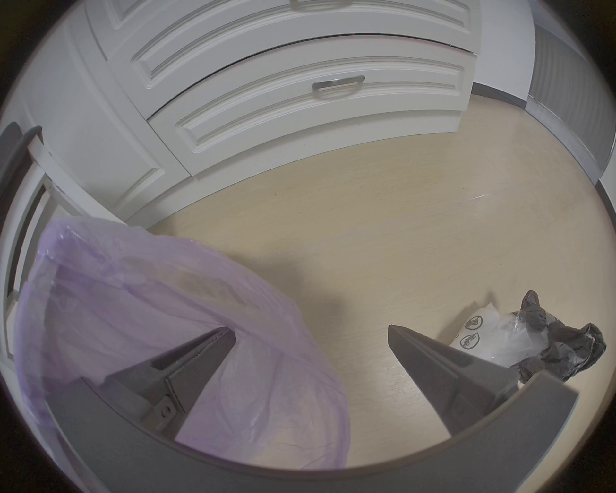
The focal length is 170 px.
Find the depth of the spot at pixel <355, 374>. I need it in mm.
180mm, roughly.
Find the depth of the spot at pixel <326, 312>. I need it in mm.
229mm, roughly.
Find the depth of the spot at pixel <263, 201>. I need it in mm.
364mm, roughly.
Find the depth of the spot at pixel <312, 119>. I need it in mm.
312mm, roughly.
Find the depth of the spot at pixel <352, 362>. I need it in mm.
189mm, roughly.
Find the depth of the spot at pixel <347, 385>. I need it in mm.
176mm, roughly.
